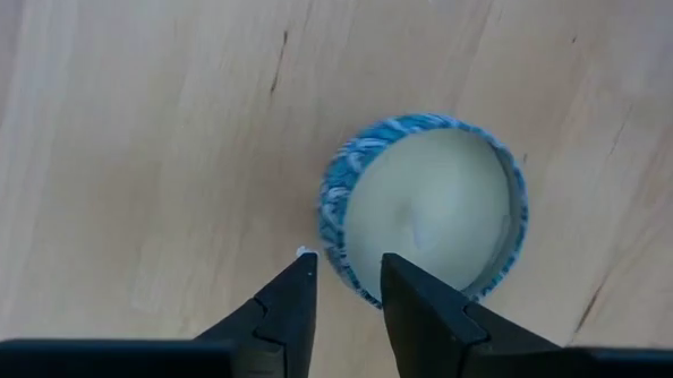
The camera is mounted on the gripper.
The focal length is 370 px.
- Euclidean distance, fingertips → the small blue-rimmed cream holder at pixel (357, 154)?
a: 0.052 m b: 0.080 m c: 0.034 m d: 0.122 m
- c
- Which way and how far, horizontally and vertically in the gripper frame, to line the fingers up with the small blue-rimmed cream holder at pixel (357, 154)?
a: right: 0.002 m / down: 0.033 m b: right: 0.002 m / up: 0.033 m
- b
